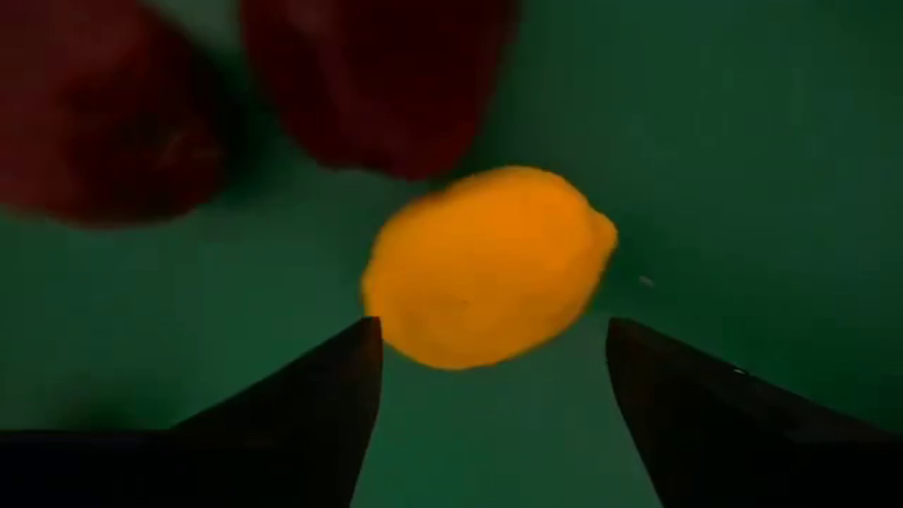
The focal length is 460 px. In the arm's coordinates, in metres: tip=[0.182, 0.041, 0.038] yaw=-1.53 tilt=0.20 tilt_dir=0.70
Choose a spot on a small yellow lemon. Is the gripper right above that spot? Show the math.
Small yellow lemon: pixel (487, 268)
Going straight down, the gripper lands at: (500, 321)
Offset right in the image: about -0.003 m
Offset up in the image: about 0.013 m
Image right, in the arm's axes = (cos(yaw), sin(yaw)) = (cos(-1.53), sin(-1.53)) = (0.041, -0.999)
Image up, in the arm's axes = (-sin(yaw), cos(yaw)) = (0.999, 0.041)
Move = offset right * image right + offset up * image up = -0.003 * (0.041, -0.999) + 0.013 * (0.999, 0.041) = (0.013, 0.004) m
Target = tip + move = (0.182, 0.041) + (0.013, 0.004) = (0.195, 0.045) m
Distance to move = sqrt(0.013^2 + 0.004^2) = 0.014 m
Lined up (within 0.02 m)? 0.014 < 0.02, so yes
